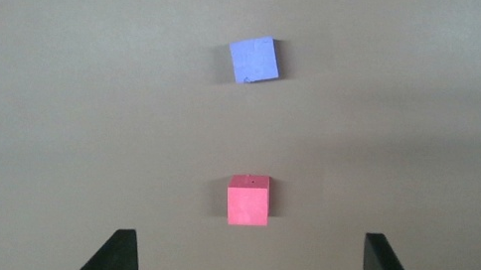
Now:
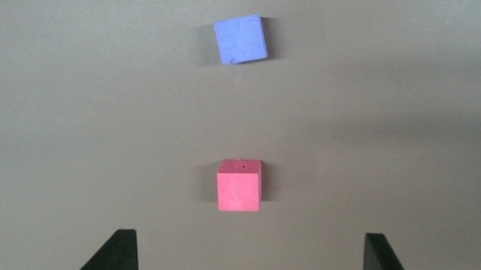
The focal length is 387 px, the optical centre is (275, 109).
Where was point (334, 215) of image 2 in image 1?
[339, 232]
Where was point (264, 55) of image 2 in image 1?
[276, 74]
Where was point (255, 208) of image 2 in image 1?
[264, 223]
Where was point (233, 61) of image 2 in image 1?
[246, 79]
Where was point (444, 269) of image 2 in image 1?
out of view
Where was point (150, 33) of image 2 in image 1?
[167, 51]
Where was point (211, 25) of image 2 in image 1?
[226, 45]
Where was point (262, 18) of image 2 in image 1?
[275, 40]
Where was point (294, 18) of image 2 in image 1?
[305, 41]
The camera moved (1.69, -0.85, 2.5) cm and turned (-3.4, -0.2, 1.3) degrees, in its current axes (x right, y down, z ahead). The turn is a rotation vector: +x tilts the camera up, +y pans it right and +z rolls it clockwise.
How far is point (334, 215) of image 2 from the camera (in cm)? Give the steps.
Match in image 1: (339, 232)
Lens distortion: small
With the camera's turn undone = (339, 232) rotated by (3.4, 0.2, -1.3) degrees = (342, 206)
Disparity in y = 206 − 215 = -9 px, too small to triangulate
Depth by eye ≈ 62.7 cm
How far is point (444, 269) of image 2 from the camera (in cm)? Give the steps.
Match in image 1: out of view, so can't triangulate
Depth by eye ≈ 64.1 cm
